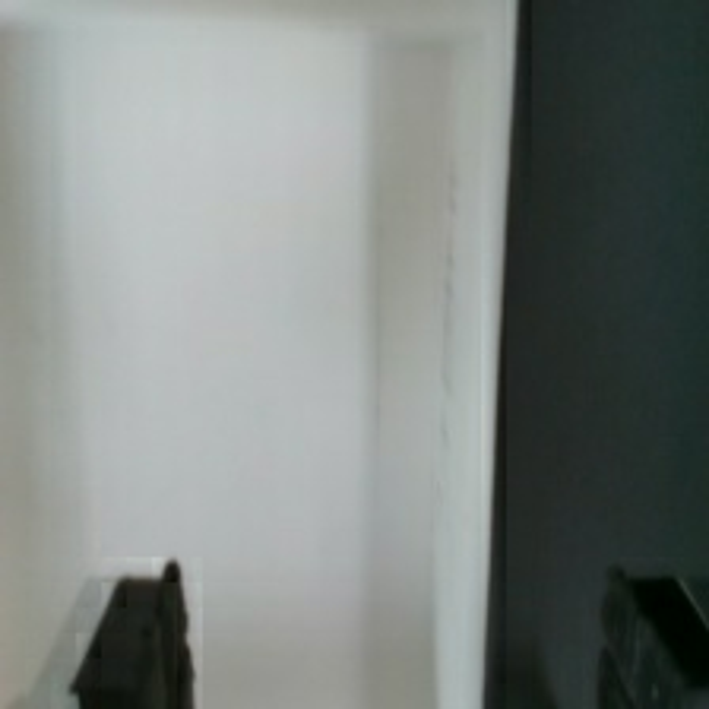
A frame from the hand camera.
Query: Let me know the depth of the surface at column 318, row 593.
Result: approx. 0.223 m
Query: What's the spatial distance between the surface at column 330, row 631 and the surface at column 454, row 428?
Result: approx. 0.076 m
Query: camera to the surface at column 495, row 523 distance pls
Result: approx. 0.222 m
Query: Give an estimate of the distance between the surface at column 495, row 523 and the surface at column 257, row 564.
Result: approx. 0.105 m
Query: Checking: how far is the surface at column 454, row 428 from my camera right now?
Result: approx. 0.215 m
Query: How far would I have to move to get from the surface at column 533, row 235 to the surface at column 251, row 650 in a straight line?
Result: approx. 0.159 m
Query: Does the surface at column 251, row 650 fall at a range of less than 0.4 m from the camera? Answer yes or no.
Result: yes
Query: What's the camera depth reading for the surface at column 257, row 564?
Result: approx. 0.220 m
